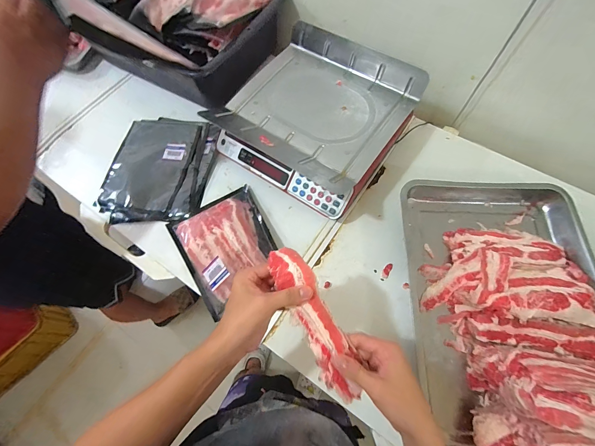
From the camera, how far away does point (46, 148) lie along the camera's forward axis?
2.463ft

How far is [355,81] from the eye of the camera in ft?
2.145

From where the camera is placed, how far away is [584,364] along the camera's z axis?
0.429m

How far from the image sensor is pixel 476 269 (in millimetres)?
517

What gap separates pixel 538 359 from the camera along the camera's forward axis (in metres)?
0.430

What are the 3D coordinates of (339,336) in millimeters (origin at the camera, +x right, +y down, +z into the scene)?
(55, 148, 375)

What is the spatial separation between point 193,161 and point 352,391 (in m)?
0.593

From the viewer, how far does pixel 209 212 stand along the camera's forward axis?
621 millimetres

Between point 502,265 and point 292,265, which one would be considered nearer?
point 292,265

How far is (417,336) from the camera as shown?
1.638 feet

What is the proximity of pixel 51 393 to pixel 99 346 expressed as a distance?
27.2cm

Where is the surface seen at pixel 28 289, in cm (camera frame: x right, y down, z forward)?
(-93.1, 23.1, 99.1)

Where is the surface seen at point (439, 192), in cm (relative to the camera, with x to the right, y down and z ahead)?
(29.5, -6.5, 59.7)

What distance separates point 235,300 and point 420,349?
1.106ft

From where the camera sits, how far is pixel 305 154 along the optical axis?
1.930ft

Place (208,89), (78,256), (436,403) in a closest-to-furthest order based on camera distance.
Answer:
(436,403) → (208,89) → (78,256)

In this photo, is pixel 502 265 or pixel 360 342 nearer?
pixel 360 342

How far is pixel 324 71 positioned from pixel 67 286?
1207mm

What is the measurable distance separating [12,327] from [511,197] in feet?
6.107

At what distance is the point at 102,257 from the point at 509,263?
1.353 m

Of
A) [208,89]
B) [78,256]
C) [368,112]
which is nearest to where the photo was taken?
[368,112]

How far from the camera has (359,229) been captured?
61.8cm

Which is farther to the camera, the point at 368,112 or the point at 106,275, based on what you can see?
the point at 106,275
